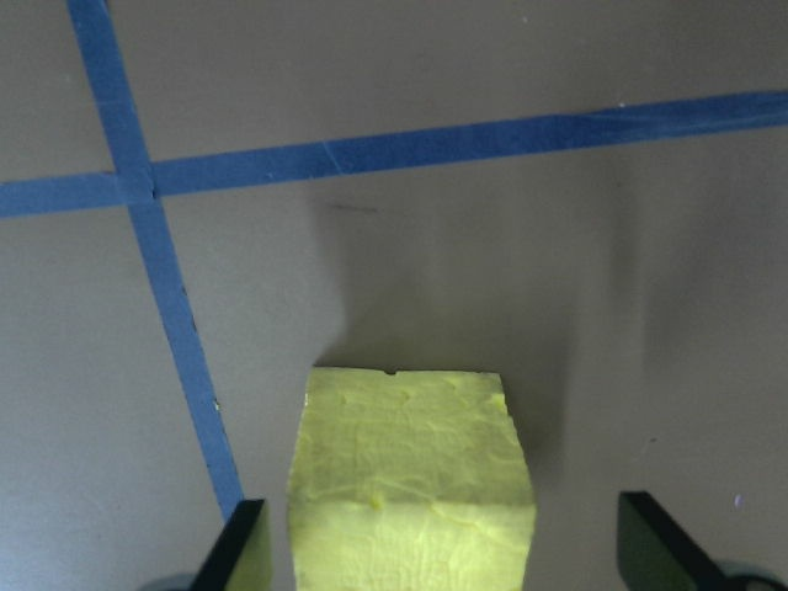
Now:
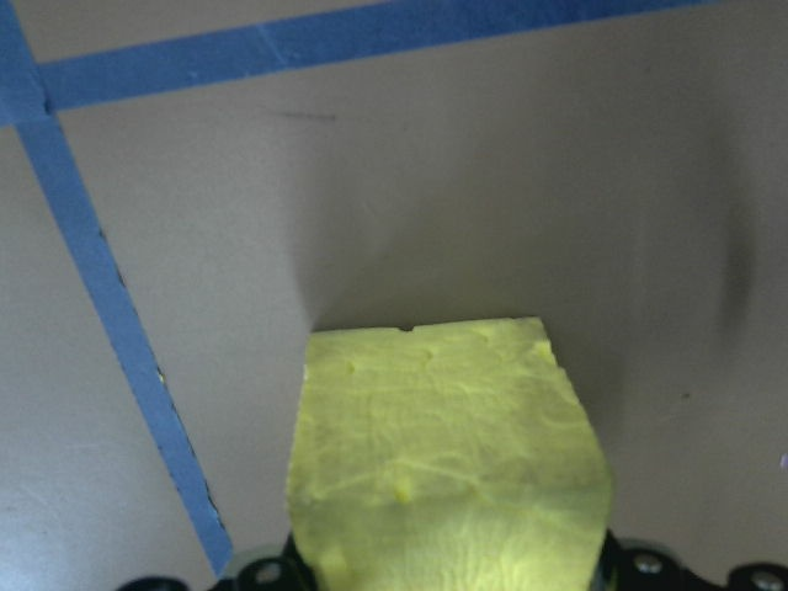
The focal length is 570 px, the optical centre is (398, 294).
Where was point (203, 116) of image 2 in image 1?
[274, 205]
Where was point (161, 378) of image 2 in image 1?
[217, 407]
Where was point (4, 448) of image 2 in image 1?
[76, 461]
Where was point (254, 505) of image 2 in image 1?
[282, 519]
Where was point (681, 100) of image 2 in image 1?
[642, 208]
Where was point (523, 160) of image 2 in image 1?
[520, 247]
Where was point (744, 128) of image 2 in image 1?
[691, 230]
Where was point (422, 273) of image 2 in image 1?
[437, 331]
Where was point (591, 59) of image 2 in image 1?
[573, 176]
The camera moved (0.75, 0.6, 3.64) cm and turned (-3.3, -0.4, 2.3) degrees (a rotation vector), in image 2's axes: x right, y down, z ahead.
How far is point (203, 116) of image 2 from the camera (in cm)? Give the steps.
In image 1: (274, 205)
Lens distortion: small
With the camera's turn undone = (274, 205) rotated by (3.3, 0.4, -2.3) degrees = (273, 176)
Disparity in x = 273 - 203 = 70 px
Pixels from centre = 273 - 398 = -125 px
Depth = (focal length × move right - pixels from centre × move ahead) / disparity = (570 × 0.75 - (-125) × 3.64) / 70 = (427.5 - (-455)) / 70 = 882.5 / 70 = 12.6 cm
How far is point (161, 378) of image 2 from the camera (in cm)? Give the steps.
In image 1: (217, 407)
Lens distortion: small
With the camera's turn undone = (217, 407) rotated by (3.3, 0.4, -2.3) degrees = (227, 380)
Disparity in x = 227 - 161 = 66 px
Pixels from centre = 227 - 398 = -171 px
Depth = (focal length × move right - pixels from centre × move ahead) / disparity = (570 × 0.75 - (-171) × 3.64) / 66 = (427.5 - (-622.44)) / 66 = 1049.94 / 66 = 15.9 cm
